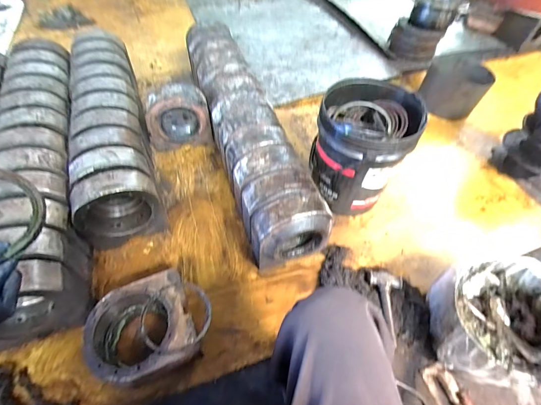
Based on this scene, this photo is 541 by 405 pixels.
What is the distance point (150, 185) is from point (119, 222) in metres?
0.177

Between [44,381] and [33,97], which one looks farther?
[33,97]

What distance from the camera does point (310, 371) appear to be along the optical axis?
37.3 centimetres

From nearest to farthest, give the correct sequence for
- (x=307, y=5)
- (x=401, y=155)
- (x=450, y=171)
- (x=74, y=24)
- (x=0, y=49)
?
1. (x=401, y=155)
2. (x=450, y=171)
3. (x=0, y=49)
4. (x=74, y=24)
5. (x=307, y=5)

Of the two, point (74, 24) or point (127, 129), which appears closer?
point (127, 129)

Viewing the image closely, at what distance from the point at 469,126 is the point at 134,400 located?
1.761 meters

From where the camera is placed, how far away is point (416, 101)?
90.7 centimetres

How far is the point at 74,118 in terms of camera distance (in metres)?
1.065

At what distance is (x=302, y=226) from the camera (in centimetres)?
78.9

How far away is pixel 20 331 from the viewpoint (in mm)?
822

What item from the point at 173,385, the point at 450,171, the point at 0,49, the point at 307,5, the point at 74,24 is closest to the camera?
the point at 173,385

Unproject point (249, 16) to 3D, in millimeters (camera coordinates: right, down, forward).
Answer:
(-149, -1323, 2162)

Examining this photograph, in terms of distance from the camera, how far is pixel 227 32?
1502 mm

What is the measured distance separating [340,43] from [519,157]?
1196 millimetres

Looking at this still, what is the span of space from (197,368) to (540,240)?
4.154 feet

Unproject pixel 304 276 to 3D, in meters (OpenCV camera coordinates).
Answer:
(0.109, 0.234, 0.962)

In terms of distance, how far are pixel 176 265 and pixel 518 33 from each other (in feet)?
8.455

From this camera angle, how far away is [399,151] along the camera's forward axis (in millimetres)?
832

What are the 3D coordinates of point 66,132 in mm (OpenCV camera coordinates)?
(-687, -237, 1043)

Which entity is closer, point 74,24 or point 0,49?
point 0,49

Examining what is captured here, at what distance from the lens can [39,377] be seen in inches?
30.49

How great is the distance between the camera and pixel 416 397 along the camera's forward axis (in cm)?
78.1

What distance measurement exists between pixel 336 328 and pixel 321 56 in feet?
5.852
